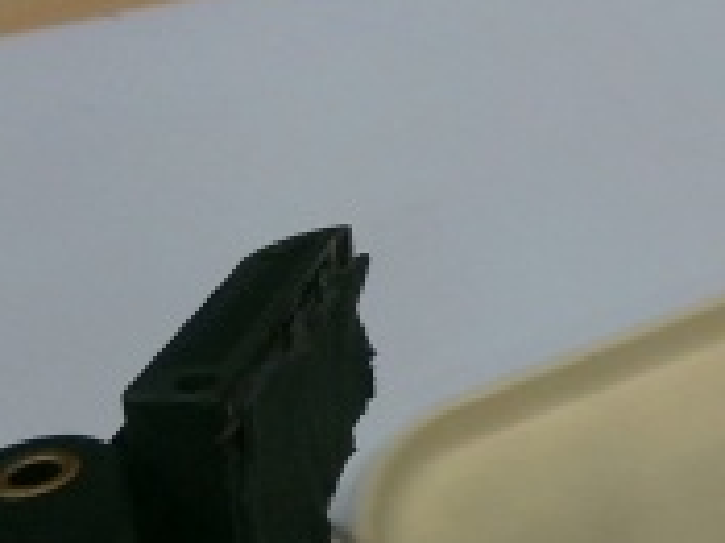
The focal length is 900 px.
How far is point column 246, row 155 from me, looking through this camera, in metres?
approx. 0.318 m
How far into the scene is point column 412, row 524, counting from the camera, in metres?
approx. 0.215 m
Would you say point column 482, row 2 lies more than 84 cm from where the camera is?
no
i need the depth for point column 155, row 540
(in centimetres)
approx. 7.5 cm
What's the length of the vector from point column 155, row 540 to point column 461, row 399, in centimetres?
approx. 15.4 cm
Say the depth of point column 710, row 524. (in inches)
approx. 8.1 in
